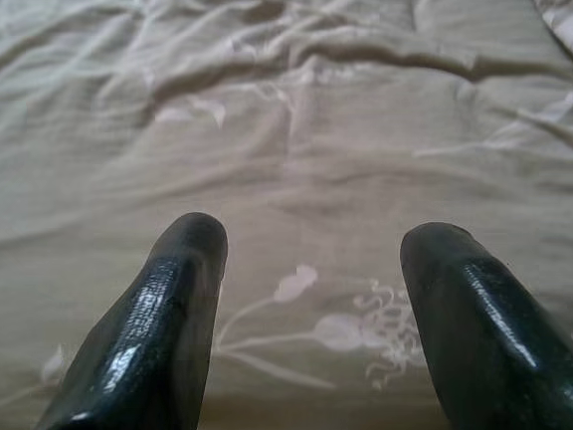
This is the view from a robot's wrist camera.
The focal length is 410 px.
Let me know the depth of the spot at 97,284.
I'd estimate 24.8 cm.

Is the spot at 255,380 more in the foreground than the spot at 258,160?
yes

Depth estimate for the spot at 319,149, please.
Looks like 29.2 cm.

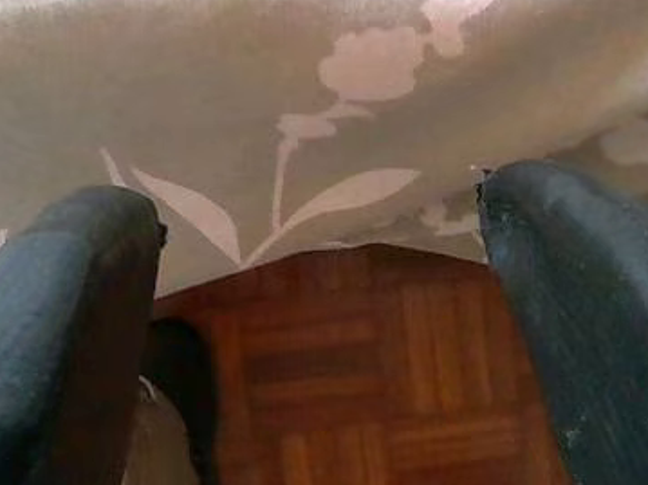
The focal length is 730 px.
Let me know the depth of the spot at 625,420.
I'd estimate 6.5 cm.

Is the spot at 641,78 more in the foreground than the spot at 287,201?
yes

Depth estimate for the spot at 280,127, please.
Looks like 15.7 cm.

